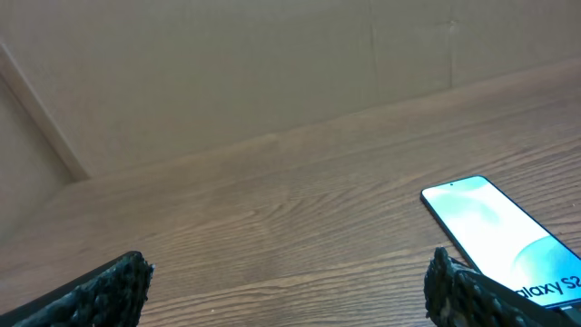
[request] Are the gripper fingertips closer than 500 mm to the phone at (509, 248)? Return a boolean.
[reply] True
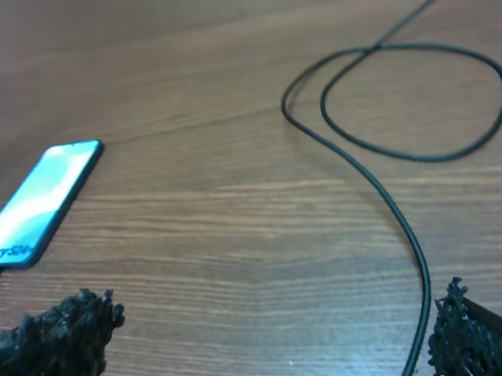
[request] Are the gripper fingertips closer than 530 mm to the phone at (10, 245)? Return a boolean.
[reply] True
